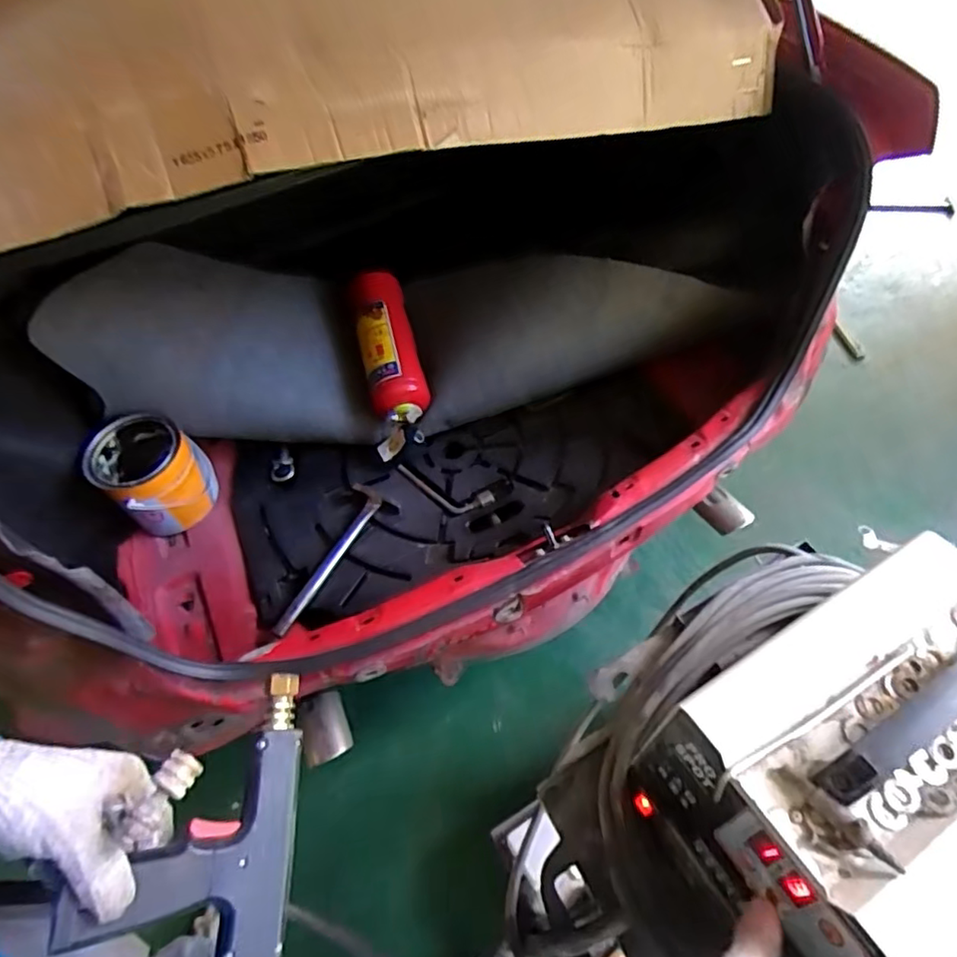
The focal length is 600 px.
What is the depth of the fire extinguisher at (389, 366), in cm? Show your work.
Opposite edges: (366, 271), (401, 452)
Real size ~ 36.5 cm
Size in pixels = sqrt((401 - 366)**2 + (452 - 271)**2) = 184 px
Distance = focal length * real size / size in pixels = 600 * 36.5 / 184 = 119.0 cm
